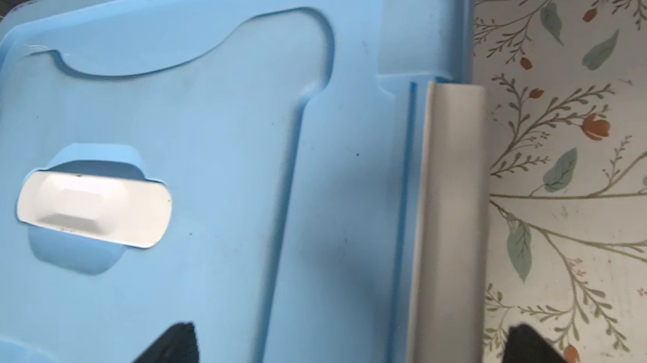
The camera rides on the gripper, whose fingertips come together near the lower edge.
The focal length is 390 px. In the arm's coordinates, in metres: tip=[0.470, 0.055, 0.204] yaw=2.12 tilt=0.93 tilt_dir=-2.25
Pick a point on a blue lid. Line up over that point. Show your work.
Blue lid: at (227, 74)
Where the gripper would land: (361, 341)
Error right in the picture ≈ -0.056 m
Error up in the picture ≈ 0.088 m
Picture right, in the arm's axes = (cos(yaw), sin(yaw)) = (cos(2.12), sin(2.12)) = (-0.522, 0.853)
Picture up, in the arm's axes = (-sin(yaw), cos(yaw)) = (-0.853, -0.522)
Move = error right · picture right + error up · picture up = -0.056 · (-0.522, 0.853) + 0.088 · (-0.853, -0.522) = (-0.046, -0.094) m
New position = tip + move = (0.470, 0.055) + (-0.046, -0.094) = (0.424, -0.039) m
Distance to move = √((-0.046)² + (-0.094)²) = 0.105 m
Already lined up (within 0.02 m)? 0.105 ≥ 0.02, so no
